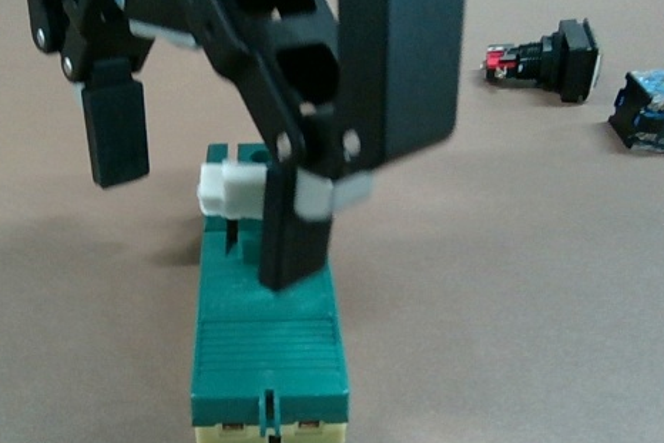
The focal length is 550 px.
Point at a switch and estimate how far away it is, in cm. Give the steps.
Position in the image: (267, 336)
Opposite edges: (197, 298), (334, 298)
Size in pixels = 334 - 197 = 137 px
Physical size ≈ 4.2 cm
Depth = focal length · physical size / size in pixels = 550 · 4.2 / 137 = 16.9 cm
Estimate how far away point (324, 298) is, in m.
0.169
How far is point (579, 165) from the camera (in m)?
0.280
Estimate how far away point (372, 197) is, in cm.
26.0
